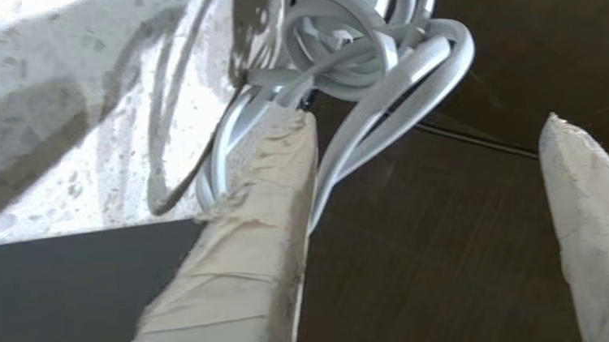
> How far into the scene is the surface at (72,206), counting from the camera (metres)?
0.138m
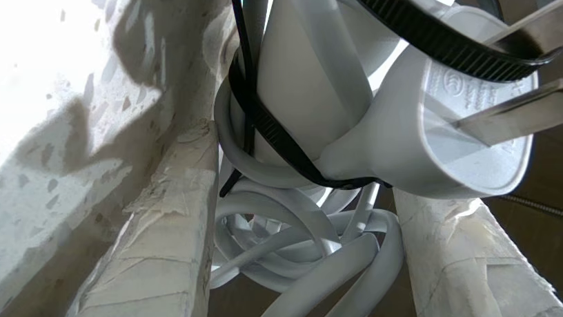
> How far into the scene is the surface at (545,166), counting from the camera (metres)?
0.665m
